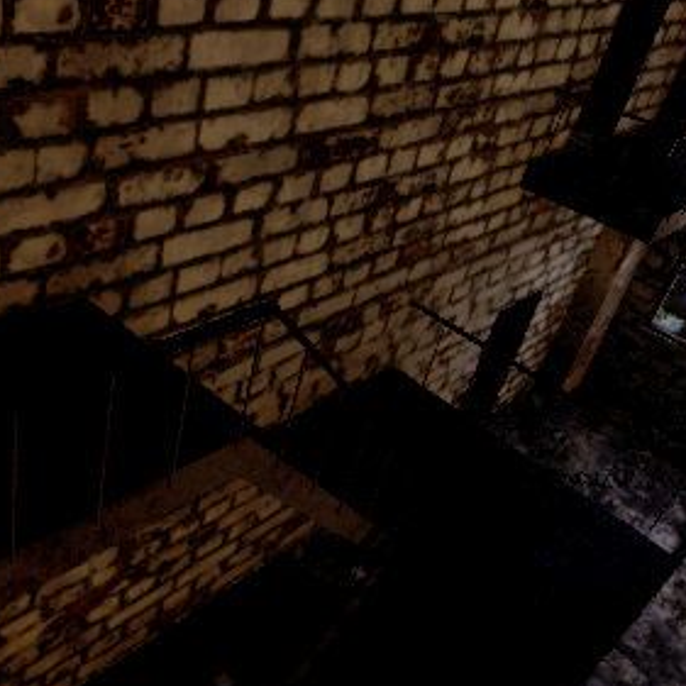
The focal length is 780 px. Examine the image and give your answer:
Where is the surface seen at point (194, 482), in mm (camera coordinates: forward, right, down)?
(3713, -739, 658)

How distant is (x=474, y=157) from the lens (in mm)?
7390

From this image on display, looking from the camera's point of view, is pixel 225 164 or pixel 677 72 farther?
pixel 677 72

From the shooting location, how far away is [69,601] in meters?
6.11

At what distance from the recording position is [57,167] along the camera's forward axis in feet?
12.6

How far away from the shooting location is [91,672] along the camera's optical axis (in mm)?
7016

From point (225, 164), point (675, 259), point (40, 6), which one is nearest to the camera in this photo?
point (40, 6)

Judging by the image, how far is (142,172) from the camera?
431 cm

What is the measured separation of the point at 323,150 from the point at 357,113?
377 millimetres

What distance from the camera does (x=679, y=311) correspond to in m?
15.3

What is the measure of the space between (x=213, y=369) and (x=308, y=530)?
3795 millimetres

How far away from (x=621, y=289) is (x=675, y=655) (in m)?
5.01

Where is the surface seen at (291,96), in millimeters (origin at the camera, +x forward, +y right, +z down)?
(4976, -364, -1602)

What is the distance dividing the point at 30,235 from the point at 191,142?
114 centimetres

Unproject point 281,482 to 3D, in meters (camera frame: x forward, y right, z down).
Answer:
(4.45, -0.38, 0.77)

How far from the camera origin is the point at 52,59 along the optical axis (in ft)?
11.4

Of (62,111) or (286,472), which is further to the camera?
(286,472)

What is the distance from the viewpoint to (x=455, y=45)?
20.2 ft

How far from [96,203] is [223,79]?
1054mm

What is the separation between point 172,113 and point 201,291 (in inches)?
56.1

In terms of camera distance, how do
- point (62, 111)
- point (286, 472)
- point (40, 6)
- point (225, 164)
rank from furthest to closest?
point (225, 164) → point (286, 472) → point (62, 111) → point (40, 6)

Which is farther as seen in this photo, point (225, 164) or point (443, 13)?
point (443, 13)

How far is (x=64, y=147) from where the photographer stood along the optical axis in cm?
380
